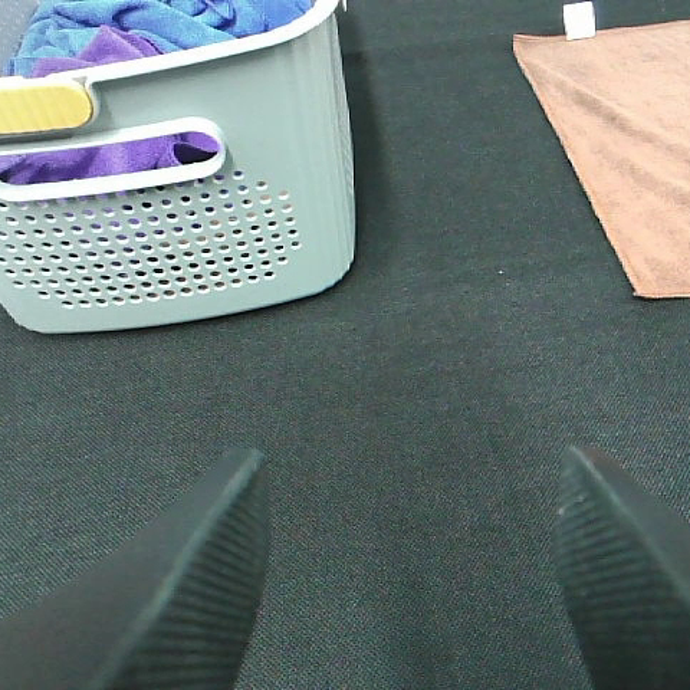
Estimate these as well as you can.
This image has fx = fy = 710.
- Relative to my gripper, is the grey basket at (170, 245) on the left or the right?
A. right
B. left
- B
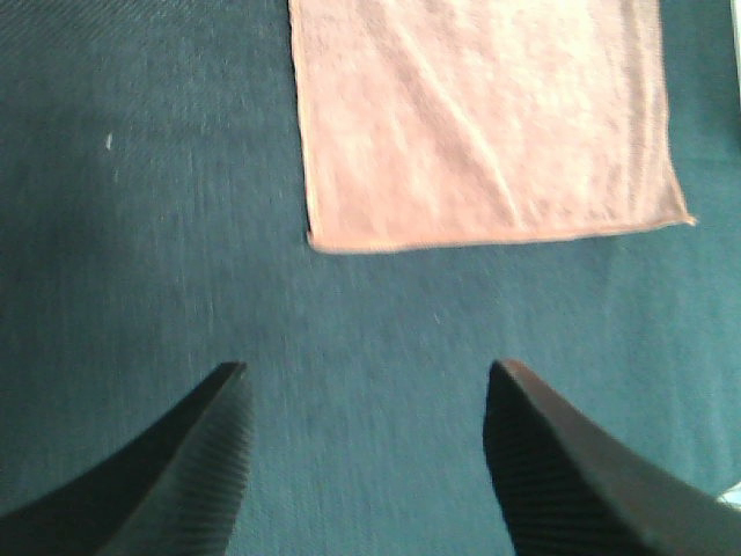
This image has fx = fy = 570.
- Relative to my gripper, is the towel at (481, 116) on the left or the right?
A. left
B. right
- B
